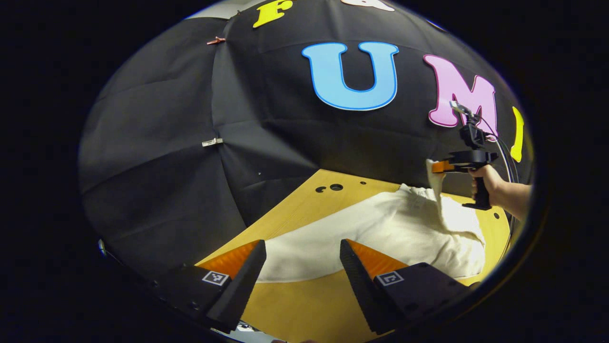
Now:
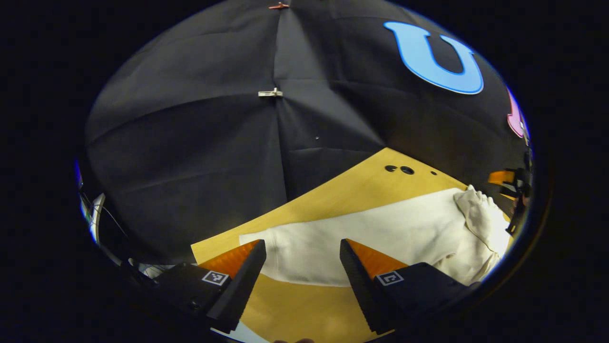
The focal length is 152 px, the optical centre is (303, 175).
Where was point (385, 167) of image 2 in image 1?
[316, 189]
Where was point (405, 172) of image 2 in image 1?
[334, 189]
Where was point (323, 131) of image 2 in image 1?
[262, 165]
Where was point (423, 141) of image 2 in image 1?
[348, 159]
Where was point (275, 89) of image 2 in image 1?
[215, 138]
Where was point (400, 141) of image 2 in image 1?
[330, 162]
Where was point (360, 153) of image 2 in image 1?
[298, 178]
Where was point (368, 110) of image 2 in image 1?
[296, 141]
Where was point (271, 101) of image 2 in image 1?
[214, 148]
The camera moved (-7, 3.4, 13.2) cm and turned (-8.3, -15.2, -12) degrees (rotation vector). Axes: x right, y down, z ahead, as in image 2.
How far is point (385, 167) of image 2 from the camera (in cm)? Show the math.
Match in image 1: (316, 189)
Lens distortion: too large to triangulate
Estimated depth ~ 46.1 cm
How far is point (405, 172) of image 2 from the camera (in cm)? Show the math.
Match in image 1: (334, 189)
Lens distortion: too large to triangulate
Estimated depth ~ 43.4 cm
